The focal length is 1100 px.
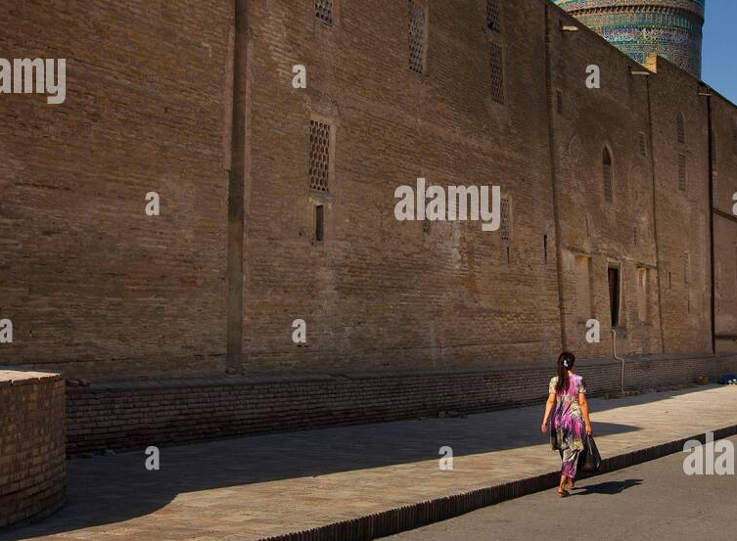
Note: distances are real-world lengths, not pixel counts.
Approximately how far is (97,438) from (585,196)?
14.7 meters

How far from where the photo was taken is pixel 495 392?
53.8 ft

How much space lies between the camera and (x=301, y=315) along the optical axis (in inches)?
521

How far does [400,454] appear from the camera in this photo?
34.0ft

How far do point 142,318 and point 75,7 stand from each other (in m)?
3.01

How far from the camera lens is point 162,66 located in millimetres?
11409

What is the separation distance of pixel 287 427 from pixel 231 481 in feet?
12.0

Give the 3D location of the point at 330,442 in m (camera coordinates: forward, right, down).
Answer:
(10.99, -0.37, 1.70)

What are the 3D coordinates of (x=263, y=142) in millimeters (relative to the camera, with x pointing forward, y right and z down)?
(12711, -1193, -1469)

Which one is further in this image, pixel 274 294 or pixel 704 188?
pixel 704 188

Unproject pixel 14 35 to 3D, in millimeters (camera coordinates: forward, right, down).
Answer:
(9796, -3072, -2045)

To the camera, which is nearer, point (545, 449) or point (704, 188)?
point (545, 449)

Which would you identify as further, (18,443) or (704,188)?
(704,188)

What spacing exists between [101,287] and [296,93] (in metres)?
4.01

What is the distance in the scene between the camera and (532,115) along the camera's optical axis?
66.4 feet

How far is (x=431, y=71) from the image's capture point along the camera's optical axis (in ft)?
55.1

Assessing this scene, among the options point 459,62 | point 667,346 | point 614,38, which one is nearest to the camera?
point 459,62

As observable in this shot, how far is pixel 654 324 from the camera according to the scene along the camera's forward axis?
25.5 meters

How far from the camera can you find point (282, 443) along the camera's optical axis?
10.8 meters

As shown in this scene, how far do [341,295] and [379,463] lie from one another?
4.63 m

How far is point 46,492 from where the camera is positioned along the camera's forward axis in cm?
670

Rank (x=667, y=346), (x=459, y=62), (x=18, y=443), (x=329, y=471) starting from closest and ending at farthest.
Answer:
(x=18, y=443) < (x=329, y=471) < (x=459, y=62) < (x=667, y=346)

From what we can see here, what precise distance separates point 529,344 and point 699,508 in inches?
445
